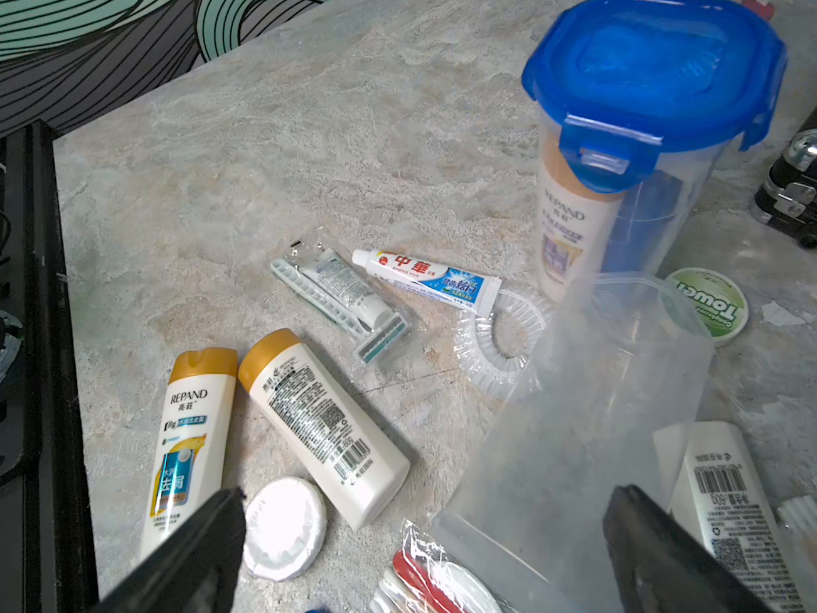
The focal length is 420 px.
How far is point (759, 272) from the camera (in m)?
0.27
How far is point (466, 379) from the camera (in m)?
0.26
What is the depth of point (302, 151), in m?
0.40
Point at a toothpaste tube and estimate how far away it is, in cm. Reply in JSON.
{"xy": [466, 290], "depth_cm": 27.8}
